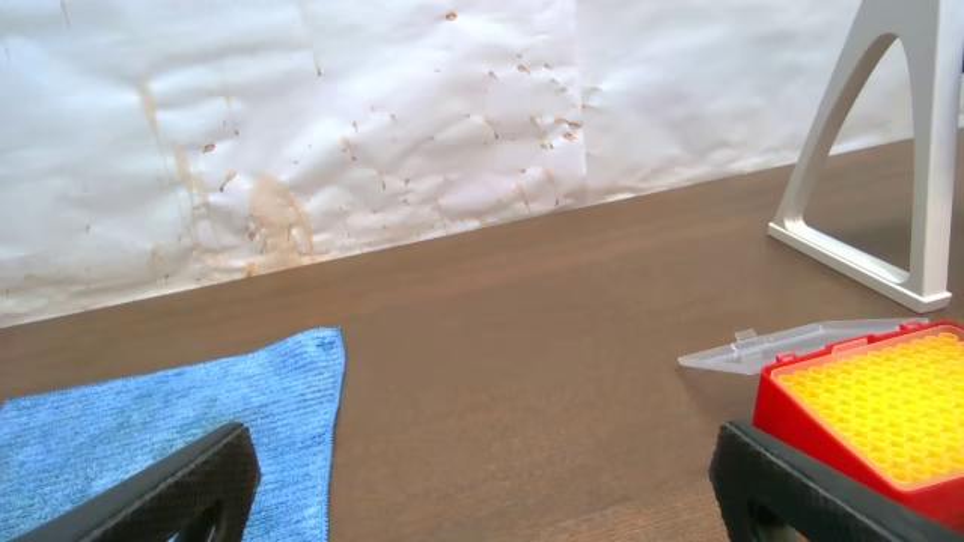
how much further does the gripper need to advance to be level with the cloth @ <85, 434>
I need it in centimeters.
The forward offset of the cloth @ <85, 434> from the gripper's fingertips along the gripper's pointing direction is 18.8 cm.
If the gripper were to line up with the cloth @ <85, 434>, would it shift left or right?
Aligning the TCP with the cloth @ <85, 434> requires a shift to the left.
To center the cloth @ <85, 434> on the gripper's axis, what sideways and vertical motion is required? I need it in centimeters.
The in-plane displacement from the gripper axis to the cloth @ <85, 434> amounts to 31.3 cm left and 20.5 cm down.
